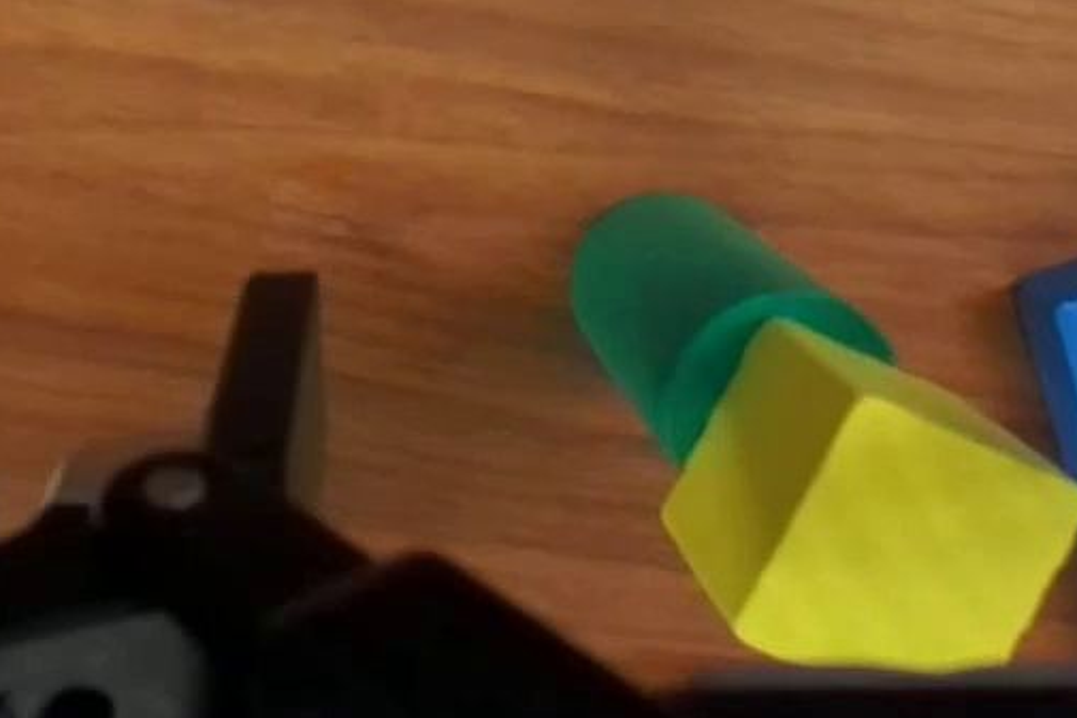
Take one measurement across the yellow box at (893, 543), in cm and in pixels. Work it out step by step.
Real size ≈ 3.9 cm
Edge pixels: (701, 438), (1032, 619)
Size in pixels = √((1032 - 701)² + (619 - 438)²) = 377 px
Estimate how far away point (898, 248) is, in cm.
25.4
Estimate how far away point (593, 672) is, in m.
0.09
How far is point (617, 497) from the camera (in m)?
0.26
